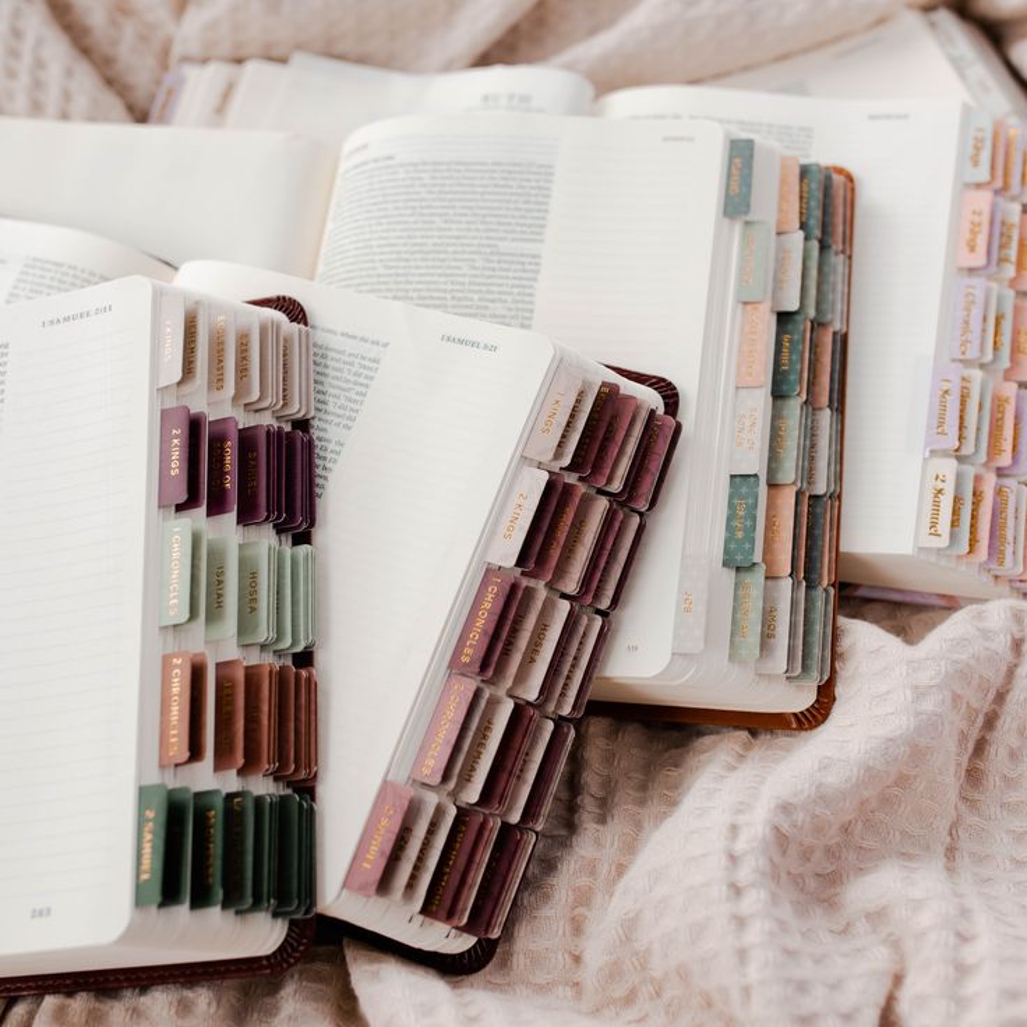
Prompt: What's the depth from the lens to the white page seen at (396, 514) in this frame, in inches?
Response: 24.0 inches

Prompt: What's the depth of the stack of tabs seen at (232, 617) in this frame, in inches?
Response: 22.7 inches

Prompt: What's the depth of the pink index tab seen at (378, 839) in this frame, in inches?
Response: 22.4 inches

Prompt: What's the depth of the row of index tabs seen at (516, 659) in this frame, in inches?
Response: 23.4 inches

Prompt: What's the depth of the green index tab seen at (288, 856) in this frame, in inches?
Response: 22.2 inches

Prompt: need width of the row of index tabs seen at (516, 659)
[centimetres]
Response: 4.6 centimetres

